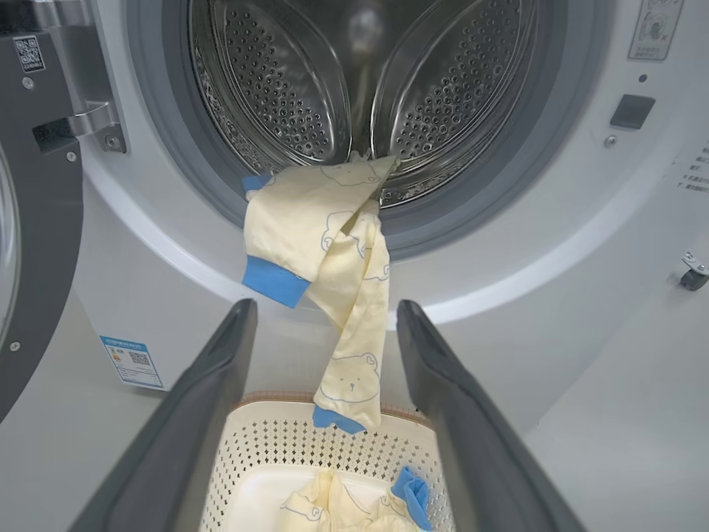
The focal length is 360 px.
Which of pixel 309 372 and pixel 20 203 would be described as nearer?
pixel 20 203

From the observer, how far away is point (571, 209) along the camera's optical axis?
0.303 metres

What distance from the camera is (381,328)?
35.8 cm

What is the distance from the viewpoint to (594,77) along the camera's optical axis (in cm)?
24.4

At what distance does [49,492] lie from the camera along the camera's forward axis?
1.345 ft

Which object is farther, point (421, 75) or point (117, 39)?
point (421, 75)

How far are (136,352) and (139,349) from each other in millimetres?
14

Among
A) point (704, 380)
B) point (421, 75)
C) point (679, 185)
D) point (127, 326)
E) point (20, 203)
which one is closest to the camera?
point (20, 203)

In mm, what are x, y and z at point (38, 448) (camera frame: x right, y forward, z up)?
(-424, 445, -246)

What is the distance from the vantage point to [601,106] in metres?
0.255

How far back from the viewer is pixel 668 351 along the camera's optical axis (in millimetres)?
755

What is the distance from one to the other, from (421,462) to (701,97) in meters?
0.421

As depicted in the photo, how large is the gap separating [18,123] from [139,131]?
90 millimetres

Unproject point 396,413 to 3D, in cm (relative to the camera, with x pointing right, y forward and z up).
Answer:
(4.6, 41.4, -16.5)

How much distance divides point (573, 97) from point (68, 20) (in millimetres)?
349

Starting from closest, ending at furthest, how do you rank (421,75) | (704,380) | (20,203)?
(20,203)
(421,75)
(704,380)

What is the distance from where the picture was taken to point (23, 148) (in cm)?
20.9

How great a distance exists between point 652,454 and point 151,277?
74.9 centimetres

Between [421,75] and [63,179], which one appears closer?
[63,179]

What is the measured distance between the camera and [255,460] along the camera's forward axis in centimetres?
45.0

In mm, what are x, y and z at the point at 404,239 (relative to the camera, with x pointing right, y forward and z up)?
(44, 335, 24)

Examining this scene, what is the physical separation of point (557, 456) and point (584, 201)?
429 millimetres

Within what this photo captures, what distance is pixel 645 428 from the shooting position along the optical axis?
0.608m
